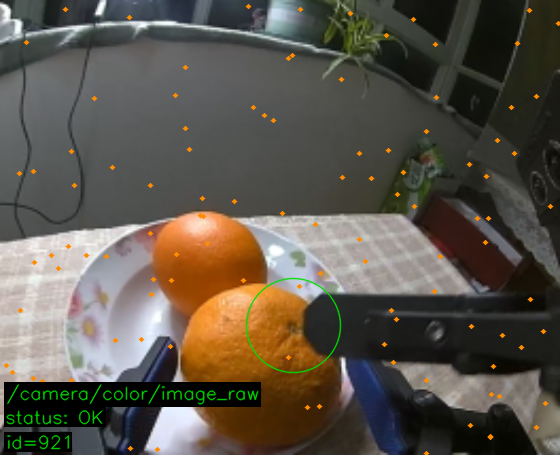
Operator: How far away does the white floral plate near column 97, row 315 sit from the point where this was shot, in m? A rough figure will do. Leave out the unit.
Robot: 0.14
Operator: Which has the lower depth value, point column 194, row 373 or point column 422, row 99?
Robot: point column 194, row 373
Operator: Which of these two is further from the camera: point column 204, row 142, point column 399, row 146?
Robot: point column 399, row 146
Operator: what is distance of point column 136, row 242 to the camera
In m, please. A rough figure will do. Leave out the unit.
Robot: 0.19
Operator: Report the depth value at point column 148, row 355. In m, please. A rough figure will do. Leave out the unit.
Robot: 0.09
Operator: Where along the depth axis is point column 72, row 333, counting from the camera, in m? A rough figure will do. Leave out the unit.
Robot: 0.12
